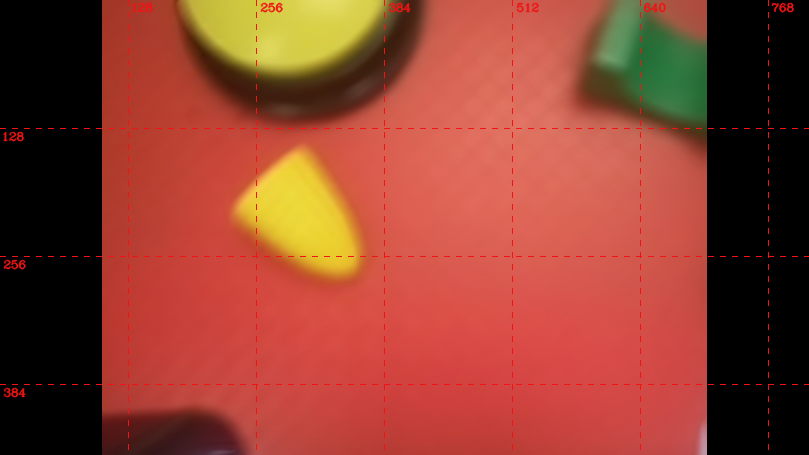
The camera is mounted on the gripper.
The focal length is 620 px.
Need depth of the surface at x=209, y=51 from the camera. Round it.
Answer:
about 0.21 meters
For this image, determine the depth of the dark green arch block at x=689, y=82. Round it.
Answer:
about 0.20 meters
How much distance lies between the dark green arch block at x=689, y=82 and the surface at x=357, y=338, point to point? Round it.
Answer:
about 0.14 meters
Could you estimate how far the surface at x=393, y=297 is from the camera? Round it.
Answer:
about 0.21 meters
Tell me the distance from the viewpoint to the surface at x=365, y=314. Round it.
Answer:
about 0.21 meters
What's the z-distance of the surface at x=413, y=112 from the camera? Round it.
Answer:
about 0.22 meters
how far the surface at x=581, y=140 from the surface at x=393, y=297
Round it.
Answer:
about 0.09 meters
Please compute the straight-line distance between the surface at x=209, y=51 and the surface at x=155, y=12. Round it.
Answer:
about 0.04 meters
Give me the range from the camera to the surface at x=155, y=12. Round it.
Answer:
about 0.24 meters
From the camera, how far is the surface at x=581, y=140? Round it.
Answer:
about 0.21 meters
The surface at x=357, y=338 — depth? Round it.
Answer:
about 0.21 meters
